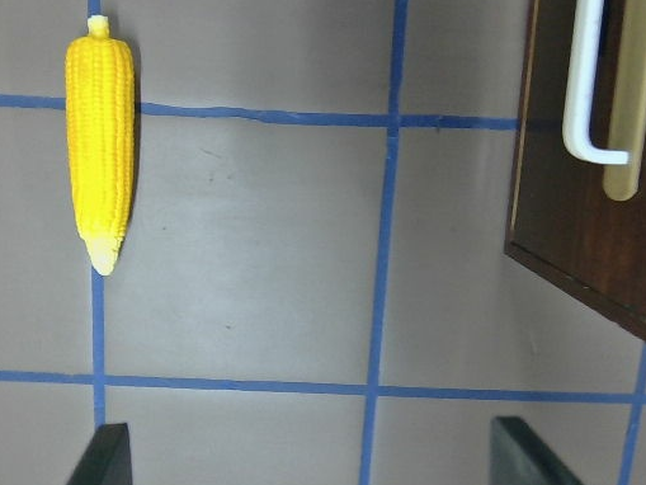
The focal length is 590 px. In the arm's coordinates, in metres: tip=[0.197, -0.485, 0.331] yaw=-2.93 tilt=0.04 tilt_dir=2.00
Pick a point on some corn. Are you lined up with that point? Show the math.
Corn: at (99, 73)
Where the gripper would land: (273, 227)
Offset right in the picture ≈ -0.126 m
Offset up in the picture ≈ 0.125 m
Picture right, in the arm's axes = (cos(yaw), sin(yaw)) = (cos(-2.93), sin(-2.93)) = (-0.978, -0.210)
Picture up, in the arm's axes = (-sin(yaw), cos(yaw)) = (0.210, -0.978)
Move = offset right · picture right + offset up · picture up = -0.126 · (-0.978, -0.210) + 0.125 · (0.210, -0.978) = (0.149, -0.096) m
Goal = tip + move = (0.197, -0.485) + (0.149, -0.096) = (0.346, -0.581) m
Length of the move = √(0.149² + (-0.096)²) = 0.177 m
Lined up (within 0.02 m)? 0.177 ≥ 0.02, so no
